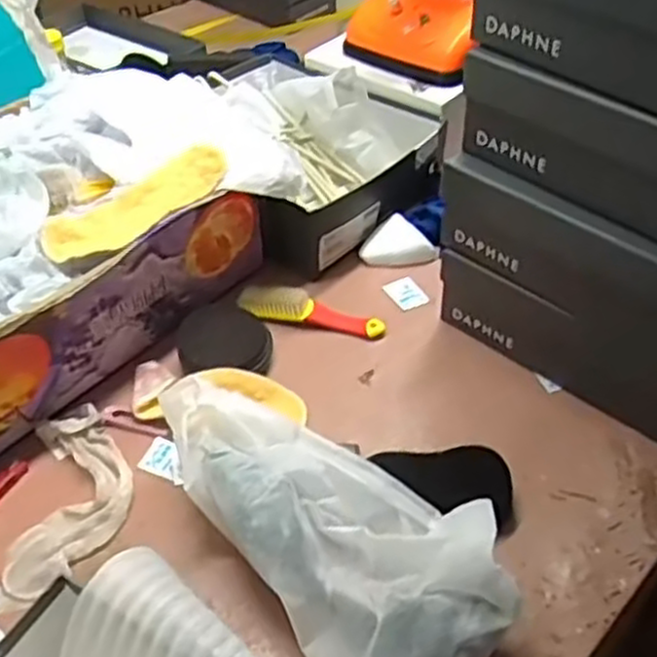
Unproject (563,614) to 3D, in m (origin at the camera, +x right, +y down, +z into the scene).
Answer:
(0.180, 0.220, 0.611)

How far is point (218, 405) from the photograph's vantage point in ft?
2.15

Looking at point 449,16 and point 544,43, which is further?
point 449,16

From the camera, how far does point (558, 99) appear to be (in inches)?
24.50

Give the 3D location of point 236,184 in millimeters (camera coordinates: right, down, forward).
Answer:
(-91, -142, 766)

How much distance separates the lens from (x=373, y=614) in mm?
559

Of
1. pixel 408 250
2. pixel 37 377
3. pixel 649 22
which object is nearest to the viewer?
pixel 649 22

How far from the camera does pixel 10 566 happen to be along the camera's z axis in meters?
0.64

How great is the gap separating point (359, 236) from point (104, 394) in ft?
1.07

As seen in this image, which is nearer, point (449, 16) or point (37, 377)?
point (37, 377)

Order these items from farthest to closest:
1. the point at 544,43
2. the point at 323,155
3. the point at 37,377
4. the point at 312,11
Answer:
the point at 312,11 → the point at 323,155 → the point at 37,377 → the point at 544,43

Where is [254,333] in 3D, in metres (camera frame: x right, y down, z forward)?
(-0.074, 0.005, 0.783)

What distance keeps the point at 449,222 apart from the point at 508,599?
355 millimetres

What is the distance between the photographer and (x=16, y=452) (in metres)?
0.72

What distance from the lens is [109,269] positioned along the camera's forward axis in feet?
2.29

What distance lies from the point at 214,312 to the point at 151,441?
0.14 m

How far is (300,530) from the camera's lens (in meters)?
0.57

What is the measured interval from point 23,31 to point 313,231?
402mm

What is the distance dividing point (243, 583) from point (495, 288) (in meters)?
0.36

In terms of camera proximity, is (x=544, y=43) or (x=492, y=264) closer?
(x=544, y=43)

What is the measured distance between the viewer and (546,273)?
0.70m

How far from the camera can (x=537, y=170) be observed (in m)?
0.66

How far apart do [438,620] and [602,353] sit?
0.29 meters
